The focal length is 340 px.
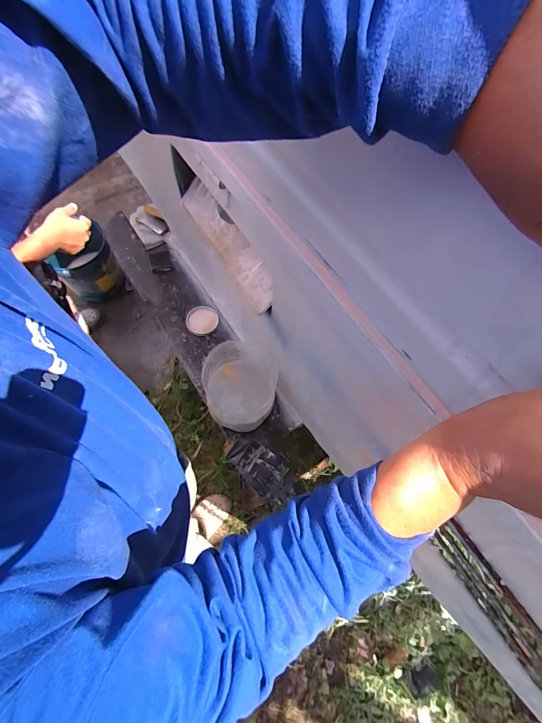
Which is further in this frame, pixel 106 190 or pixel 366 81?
pixel 106 190

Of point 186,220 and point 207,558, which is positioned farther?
point 186,220

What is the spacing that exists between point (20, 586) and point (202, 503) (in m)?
1.268

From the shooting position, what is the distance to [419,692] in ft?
3.554

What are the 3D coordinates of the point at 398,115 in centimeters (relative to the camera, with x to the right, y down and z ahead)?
(6.7, -13.0, 18.0)

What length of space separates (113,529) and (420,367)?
33.7cm

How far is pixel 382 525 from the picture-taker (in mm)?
249

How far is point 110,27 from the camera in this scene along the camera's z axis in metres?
0.418

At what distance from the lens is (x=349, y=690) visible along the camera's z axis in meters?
1.110

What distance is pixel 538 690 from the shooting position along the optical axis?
52.4cm

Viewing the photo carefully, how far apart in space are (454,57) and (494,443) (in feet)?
0.671

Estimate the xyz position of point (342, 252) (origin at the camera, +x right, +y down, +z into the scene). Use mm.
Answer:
(84, -127, 401)

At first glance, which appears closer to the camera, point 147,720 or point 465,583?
point 147,720

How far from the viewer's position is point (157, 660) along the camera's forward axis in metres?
0.219

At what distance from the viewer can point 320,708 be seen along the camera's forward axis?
111.3cm

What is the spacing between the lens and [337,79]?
0.587 ft

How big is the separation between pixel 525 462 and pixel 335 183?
287 millimetres

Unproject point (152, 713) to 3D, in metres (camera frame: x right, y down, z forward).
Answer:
(-0.073, 0.216, 0.211)

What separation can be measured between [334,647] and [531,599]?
1043mm

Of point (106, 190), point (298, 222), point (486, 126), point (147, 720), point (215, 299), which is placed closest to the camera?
point (486, 126)

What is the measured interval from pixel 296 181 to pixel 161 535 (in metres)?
0.447

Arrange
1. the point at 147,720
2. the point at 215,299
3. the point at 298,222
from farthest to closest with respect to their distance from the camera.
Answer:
the point at 215,299 → the point at 298,222 → the point at 147,720

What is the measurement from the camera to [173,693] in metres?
0.219
